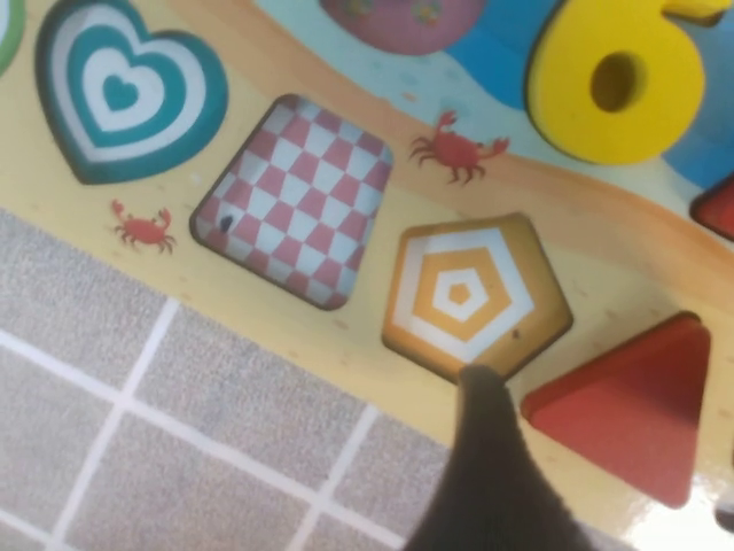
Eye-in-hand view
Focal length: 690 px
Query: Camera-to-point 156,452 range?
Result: Around 15.4 cm.
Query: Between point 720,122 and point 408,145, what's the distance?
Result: Around 5.7 cm.
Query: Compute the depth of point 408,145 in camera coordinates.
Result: Around 13.6 cm.
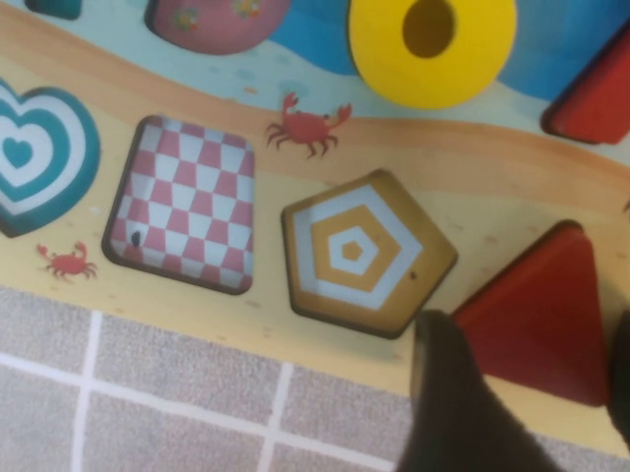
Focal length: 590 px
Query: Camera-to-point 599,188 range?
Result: Around 11.5 cm.
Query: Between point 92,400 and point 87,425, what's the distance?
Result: Around 0.8 cm.
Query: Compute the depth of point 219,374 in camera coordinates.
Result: Around 14.6 cm.
